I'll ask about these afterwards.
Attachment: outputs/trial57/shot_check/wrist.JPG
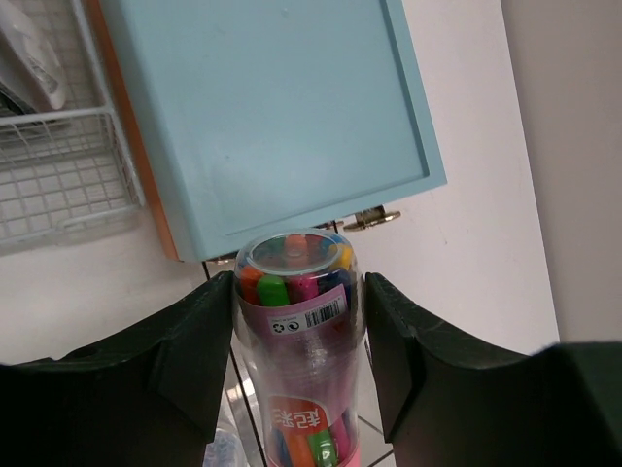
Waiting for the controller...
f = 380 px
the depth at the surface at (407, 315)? 9.7 cm
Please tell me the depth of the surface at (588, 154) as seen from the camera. 46.0 cm
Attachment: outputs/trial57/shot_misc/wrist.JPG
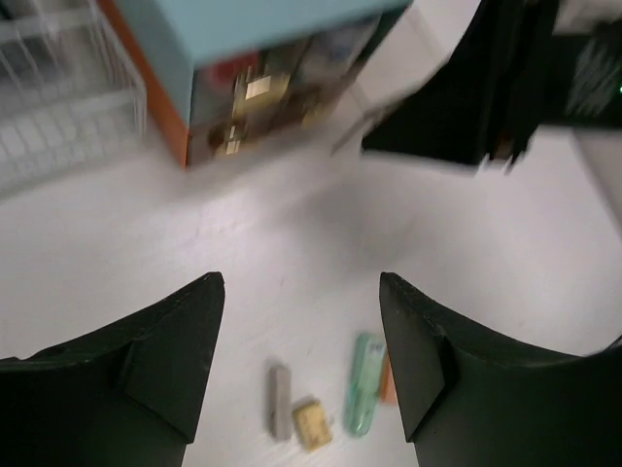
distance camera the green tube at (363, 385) 32.4 cm
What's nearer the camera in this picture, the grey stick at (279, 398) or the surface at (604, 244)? The grey stick at (279, 398)
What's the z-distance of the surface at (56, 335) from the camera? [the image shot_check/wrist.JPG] 27.0 cm
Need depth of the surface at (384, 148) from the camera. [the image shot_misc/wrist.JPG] 24.7 cm
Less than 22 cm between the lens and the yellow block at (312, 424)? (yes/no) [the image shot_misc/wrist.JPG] No
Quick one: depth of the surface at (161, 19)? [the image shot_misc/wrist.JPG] 18.9 cm
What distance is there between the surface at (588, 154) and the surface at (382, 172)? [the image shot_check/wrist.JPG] 38.5 cm
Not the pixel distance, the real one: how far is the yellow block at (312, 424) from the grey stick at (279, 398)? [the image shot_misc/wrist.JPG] 3.3 cm
